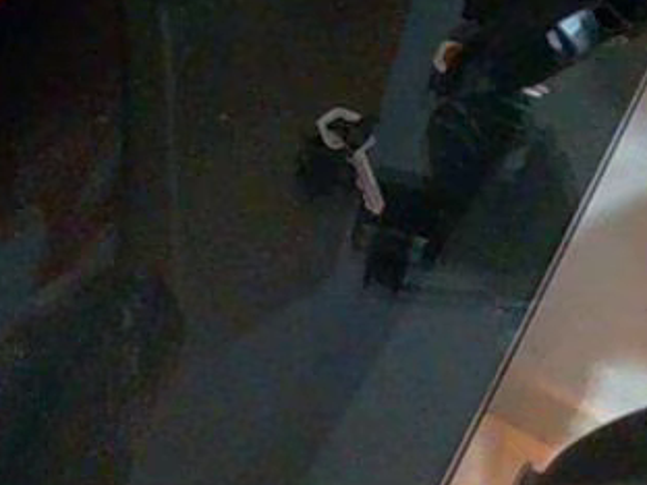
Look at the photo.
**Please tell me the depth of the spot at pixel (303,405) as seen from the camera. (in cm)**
26.9 cm

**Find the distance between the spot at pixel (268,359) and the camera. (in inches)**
10.8 in

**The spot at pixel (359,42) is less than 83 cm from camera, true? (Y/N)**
Y

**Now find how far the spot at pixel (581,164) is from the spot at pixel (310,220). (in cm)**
11.8 cm

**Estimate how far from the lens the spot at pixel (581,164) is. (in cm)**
34.1 cm

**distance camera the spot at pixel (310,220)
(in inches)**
12.0 in

